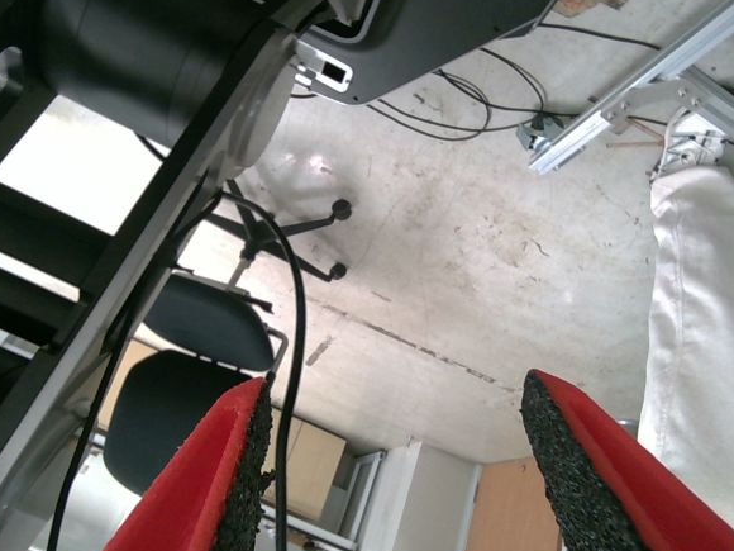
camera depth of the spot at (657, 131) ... 108.1 centimeters.
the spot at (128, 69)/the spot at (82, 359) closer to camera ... The spot at (82, 359).
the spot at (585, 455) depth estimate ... 7.2 centimeters.
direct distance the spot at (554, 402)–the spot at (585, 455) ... 1.2 centimeters.
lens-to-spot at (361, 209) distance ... 167.7 centimeters.
